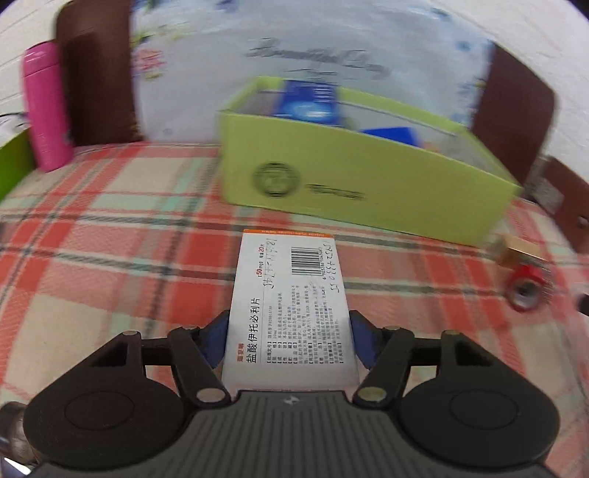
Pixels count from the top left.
The spot at pixel (275, 28) has a depth from the camera of 244 mm.
The spot at pixel (372, 156) has a depth from the camera of 195 mm.
The spot at pixel (387, 255) has a depth from the camera of 226 mm.
The spot at pixel (457, 395) has a depth from the camera of 52 mm.
The spot at pixel (203, 53) has a depth from the camera of 261 mm.
The spot at pixel (162, 217) has a depth from the camera of 222 mm.
The actual distance between the spot at pixel (375, 225) and the spot at pixel (275, 28) is close to 257 mm.
The camera sees the spot at pixel (375, 225) at a depth of 247 mm.
